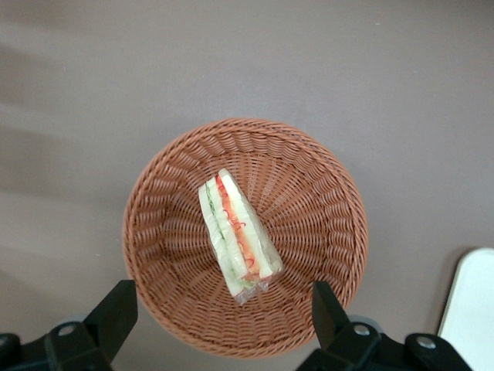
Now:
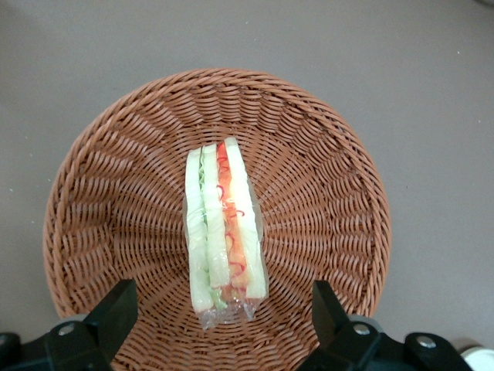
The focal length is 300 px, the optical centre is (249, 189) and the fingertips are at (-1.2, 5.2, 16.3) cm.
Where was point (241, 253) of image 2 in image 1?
[249, 252]
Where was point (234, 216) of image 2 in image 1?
[239, 228]
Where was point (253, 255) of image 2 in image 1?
[256, 250]
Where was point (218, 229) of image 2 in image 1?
[231, 241]
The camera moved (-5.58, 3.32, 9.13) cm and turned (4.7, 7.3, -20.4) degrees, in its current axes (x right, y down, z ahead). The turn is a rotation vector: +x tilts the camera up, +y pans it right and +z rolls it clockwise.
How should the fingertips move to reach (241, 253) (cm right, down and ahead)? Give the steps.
Match in image 1: (249, 252)
Lens distortion: small
Corrected for the turn = (249, 252) rotated by (-4.7, -7.3, 20.4) degrees = (184, 268)
Shift in x = 184 - 241 = -57 px
Pixels from centre = 184 - 249 = -65 px
Depth = (focal length * move right - pixels from centre * move ahead) / shift = (300 * (-5.58) - (-65) * 9.13) / (-57) = (-1674 - (-593.45)) / (-57) = -1080.55 / (-57) = 19.0 cm
Right of the camera = (x - centre x) * depth / focal length = (241 - 249) * 19.0 / 300 = -0.5 cm
Down from the camera = (y - centre y) * depth / focal length = (253 - 189) * 19.0 / 300 = 4.1 cm
From the fingertips = (right, down, depth) - fingertips = (-0.5, 4.1, 19.0) - (-1.2, 5.2, 16.3) = (0.7, -1.1, 2.7) cm
If I closed now, would that point be between the fingertips? no
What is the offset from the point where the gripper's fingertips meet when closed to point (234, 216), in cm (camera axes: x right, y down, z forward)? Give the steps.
Match in image 1: (239, 228)
Lens distortion: small
Corrected for the turn = (239, 228) rotated by (-4.7, -7.3, 20.4) degrees = (183, 241)
Shift in x = 183 - 234 = -51 px
Pixels from centre = 183 - 249 = -66 px
Depth = (focal length * move right - pixels from centre * move ahead) / shift = (300 * (-5.58) - (-66) * 9.13) / (-51) = (-1674 - (-602.58)) / (-51) = -1071.42 / (-51) = 21.0 cm
Right of the camera = (x - centre x) * depth / focal length = (234 - 249) * 21.0 / 300 = -1.1 cm
Down from the camera = (y - centre y) * depth / focal length = (216 - 189) * 21.0 / 300 = 1.9 cm
From the fingertips = (right, down, depth) - fingertips = (-1.1, 1.9, 21.0) - (-1.2, 5.2, 16.3) = (0.1, -3.3, 4.7) cm
If I closed now, would that point be between the fingertips? no
